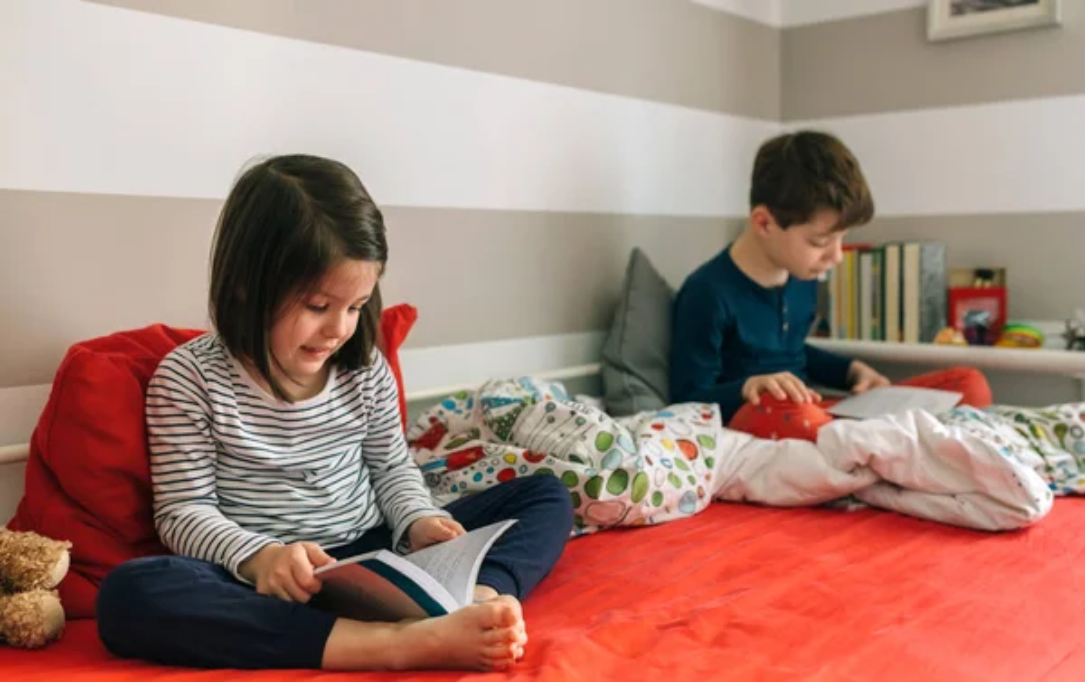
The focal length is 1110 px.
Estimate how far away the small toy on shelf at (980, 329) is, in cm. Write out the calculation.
Edge pixels: (978, 309), (978, 345)
Actual size ~ 7.7 cm
Size in the image = 345 - 309 = 36 px
Distance from the camera = focal length * actual size / size in the image = 1110 * 7.7 / 36 = 237.4 cm
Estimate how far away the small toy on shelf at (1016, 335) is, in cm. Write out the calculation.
Edge pixels: (999, 337), (1044, 338)
Actual size ~ 9.3 cm
Size in the image = sqrt((1044 - 999)**2 + (338 - 337)**2) = 45 px
Distance from the camera = focal length * actual size / size in the image = 1110 * 9.3 / 45 = 229.4 cm
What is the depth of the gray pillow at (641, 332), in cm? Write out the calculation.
Edge pixels: (637, 247), (630, 414)
Actual size ~ 34.1 cm
Size in the image = sqrt((637 - 630)**2 + (414 - 247)**2) = 167 px
Distance from the camera = focal length * actual size / size in the image = 1110 * 34.1 / 167 = 226.7 cm
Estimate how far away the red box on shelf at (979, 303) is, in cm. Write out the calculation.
Edge pixels: (947, 314), (1007, 314)
Actual size ~ 12.9 cm
Size in the image = 1007 - 947 = 60 px
Distance from the camera = focal length * actual size / size in the image = 1110 * 12.9 / 60 = 238.7 cm
